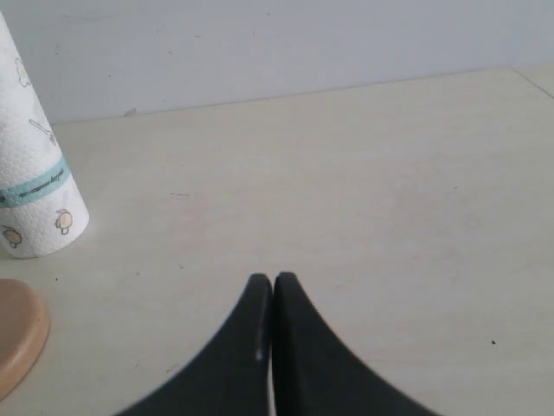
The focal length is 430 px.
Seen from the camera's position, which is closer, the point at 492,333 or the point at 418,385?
the point at 418,385

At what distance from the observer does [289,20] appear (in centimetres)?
60.6

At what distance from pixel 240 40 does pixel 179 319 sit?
16.80 inches

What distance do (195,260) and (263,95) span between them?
0.357m

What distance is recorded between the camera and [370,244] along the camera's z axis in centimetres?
37.6

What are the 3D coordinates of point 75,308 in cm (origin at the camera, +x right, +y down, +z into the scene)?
(-16.5, 9.7, 35.6)

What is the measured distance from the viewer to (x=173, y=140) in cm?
58.8

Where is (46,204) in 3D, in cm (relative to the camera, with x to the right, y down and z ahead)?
(-21.3, 1.3, 40.0)

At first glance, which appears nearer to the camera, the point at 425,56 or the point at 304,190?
the point at 304,190

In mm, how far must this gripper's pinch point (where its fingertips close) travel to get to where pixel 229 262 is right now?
264

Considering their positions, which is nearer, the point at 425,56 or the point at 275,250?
the point at 275,250

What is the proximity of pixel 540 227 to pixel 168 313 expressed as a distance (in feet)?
1.051

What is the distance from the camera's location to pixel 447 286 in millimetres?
330

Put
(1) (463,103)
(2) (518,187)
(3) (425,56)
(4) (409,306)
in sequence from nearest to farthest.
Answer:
(4) (409,306), (2) (518,187), (1) (463,103), (3) (425,56)

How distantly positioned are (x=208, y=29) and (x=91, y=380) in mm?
475

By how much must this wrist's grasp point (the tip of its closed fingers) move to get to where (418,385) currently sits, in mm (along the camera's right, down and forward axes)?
(90, 90, 149)

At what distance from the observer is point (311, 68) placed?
25.47 inches

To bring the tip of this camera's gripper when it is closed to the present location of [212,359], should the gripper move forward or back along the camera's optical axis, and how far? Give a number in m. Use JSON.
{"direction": "back", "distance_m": 0.045}

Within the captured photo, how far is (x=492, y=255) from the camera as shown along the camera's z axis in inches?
13.78

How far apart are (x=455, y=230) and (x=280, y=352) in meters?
0.327

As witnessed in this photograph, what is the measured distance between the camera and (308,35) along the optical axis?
62.0 centimetres

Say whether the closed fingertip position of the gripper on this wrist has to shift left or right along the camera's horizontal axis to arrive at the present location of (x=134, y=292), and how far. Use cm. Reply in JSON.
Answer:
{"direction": "left", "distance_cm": 11.9}

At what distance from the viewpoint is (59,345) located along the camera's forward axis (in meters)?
0.328

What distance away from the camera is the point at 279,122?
23.54 inches

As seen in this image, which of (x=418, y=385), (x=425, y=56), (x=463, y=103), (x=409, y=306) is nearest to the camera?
(x=418, y=385)

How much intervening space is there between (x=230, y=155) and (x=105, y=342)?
27.4cm

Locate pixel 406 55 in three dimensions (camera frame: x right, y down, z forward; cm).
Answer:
(19.6, -20.2, 64.3)
